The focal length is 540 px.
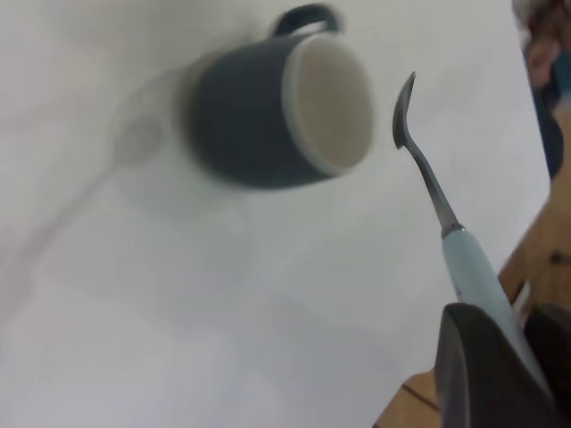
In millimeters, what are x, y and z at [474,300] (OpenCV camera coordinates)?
(42, 18, 126)

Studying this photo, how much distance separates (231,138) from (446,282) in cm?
36.3

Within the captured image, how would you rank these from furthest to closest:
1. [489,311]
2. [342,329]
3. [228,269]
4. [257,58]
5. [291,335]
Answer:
[342,329] > [291,335] > [228,269] > [257,58] > [489,311]

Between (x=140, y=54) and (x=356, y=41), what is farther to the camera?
(x=356, y=41)

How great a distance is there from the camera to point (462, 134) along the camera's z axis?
0.636m

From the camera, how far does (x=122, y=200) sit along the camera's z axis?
12.64 inches

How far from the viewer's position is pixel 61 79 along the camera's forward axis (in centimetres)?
29.9

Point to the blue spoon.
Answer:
[468, 263]

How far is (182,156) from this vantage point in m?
0.351

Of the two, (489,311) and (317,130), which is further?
(317,130)

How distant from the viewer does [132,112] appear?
32.9 centimetres

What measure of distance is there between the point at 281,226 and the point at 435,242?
23.3 centimetres

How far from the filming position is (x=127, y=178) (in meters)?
0.324

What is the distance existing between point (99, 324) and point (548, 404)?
26.9 centimetres

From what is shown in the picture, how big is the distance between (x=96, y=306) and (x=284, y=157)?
0.134m

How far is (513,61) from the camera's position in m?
0.750

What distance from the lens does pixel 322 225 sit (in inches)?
17.68

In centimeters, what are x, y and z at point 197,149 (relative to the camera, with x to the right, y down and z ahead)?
(-6.1, -4.6, 35.4)
